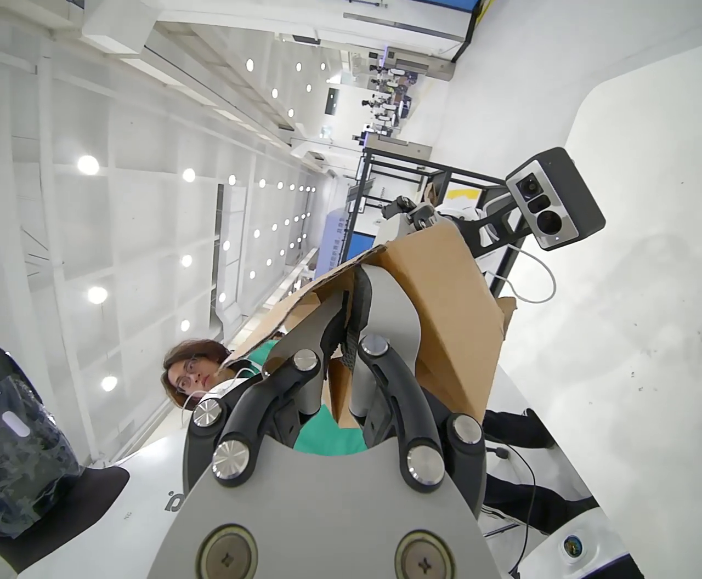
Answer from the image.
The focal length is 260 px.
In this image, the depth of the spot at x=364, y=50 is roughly 375 cm.
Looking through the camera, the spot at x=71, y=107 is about 258 cm away.
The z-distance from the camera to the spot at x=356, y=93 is 516 cm.
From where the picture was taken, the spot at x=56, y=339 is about 268 cm away.
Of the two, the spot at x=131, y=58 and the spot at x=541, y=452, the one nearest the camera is the spot at x=541, y=452.
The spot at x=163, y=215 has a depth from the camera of 374 cm.
